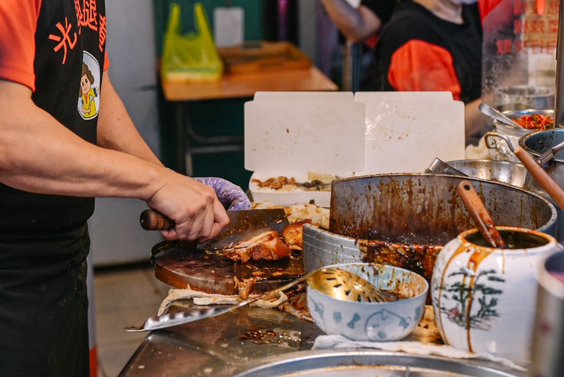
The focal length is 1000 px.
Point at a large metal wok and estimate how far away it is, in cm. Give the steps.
Pixel: (411, 218)
Opposite edges: (305, 233), (548, 201)
Apparent size = sqrt((548 - 305)**2 + (233 - 201)**2) = 245 px
Real size ~ 41.1 cm
Distance = focal length * real size / apparent size = 1000 * 41.1 / 245 = 167.8 cm
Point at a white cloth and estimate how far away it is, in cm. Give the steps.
Pixel: (407, 349)
Opposite edges: (316, 338), (526, 369)
Apparent size = sqrt((526 - 316)**2 + (369 - 338)**2) = 212 px
Real size ~ 28.6 cm
Distance = focal length * real size / apparent size = 1000 * 28.6 / 212 = 134.9 cm
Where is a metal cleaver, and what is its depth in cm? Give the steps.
Pixel: (231, 231)
Opposite edges: (141, 225), (287, 224)
Apparent size = sqrt((287 - 141)**2 + (225 - 224)**2) = 146 px
Real size ~ 25.9 cm
Distance = focal length * real size / apparent size = 1000 * 25.9 / 146 = 177.4 cm
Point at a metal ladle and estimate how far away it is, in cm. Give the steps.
Pixel: (313, 278)
Opposite edges: (125, 328), (374, 286)
Apparent size = sqrt((374 - 125)**2 + (328 - 286)**2) = 253 px
Real size ~ 34.9 cm
Distance = focal length * real size / apparent size = 1000 * 34.9 / 253 = 137.9 cm
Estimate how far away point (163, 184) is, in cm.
161.3
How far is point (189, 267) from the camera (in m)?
1.661
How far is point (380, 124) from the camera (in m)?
2.243
